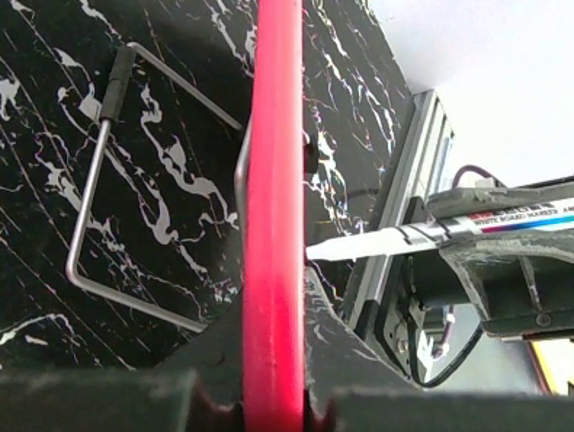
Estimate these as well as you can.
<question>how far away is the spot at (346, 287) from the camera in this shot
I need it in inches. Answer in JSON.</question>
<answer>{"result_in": 19.6}</answer>
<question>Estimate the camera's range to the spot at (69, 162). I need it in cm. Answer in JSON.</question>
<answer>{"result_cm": 28.7}</answer>
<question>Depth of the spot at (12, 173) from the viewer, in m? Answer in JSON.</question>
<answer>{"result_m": 0.260}</answer>
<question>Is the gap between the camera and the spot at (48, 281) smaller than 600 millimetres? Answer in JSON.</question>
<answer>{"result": true}</answer>
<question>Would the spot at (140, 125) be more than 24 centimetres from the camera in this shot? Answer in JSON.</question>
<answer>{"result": true}</answer>
